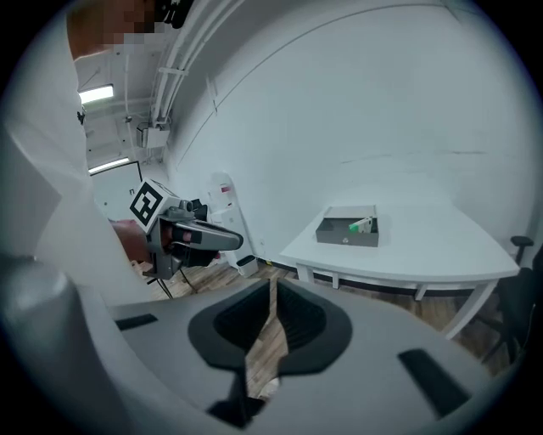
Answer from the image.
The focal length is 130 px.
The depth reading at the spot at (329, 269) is 357 mm.
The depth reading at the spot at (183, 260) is 195 mm.
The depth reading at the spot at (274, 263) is 1466 mm.
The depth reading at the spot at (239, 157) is 1209 mm.
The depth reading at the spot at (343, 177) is 750 mm.
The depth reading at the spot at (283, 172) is 991 mm.
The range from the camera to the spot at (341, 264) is 340 mm.
